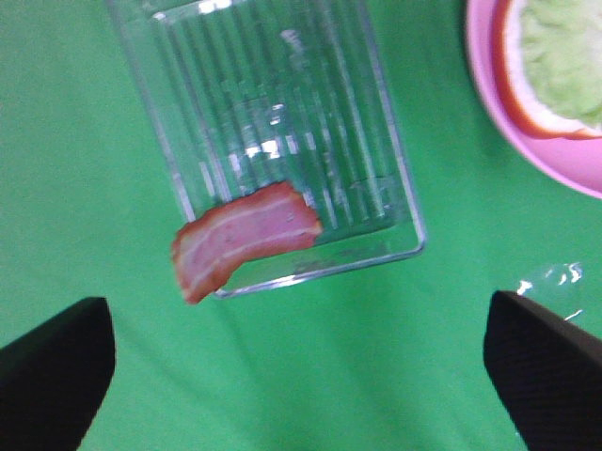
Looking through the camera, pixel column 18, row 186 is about 318 millimeters away.
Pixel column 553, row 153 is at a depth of 289 millimeters.
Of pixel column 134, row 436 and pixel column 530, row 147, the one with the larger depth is pixel column 134, row 436.
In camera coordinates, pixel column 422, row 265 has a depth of 321 millimeters.
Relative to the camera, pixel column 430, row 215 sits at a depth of 314 millimeters.
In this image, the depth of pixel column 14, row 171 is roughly 316 millimeters.
